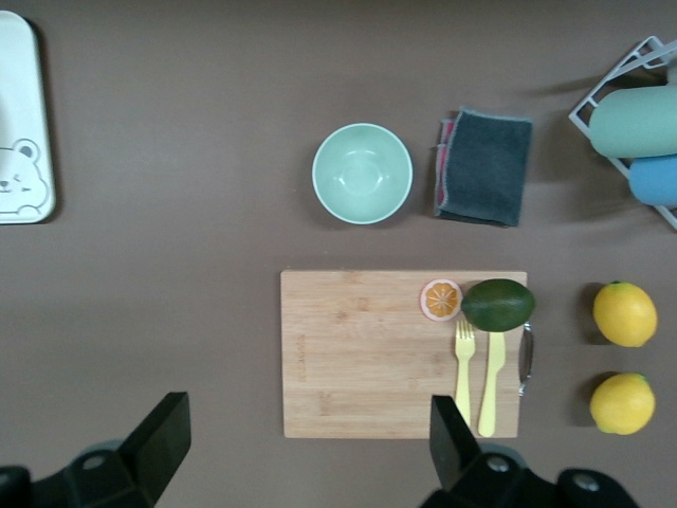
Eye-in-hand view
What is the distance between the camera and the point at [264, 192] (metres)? Depth: 0.555 metres.
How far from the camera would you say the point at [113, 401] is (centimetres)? 58.9 centimetres or so.
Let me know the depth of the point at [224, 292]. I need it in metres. It's about 0.570 metres away.
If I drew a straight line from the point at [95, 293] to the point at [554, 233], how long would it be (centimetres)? Looks like 64.4 centimetres.
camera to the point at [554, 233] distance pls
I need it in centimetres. Around 55.6 centimetres.
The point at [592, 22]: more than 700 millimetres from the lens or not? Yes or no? No.
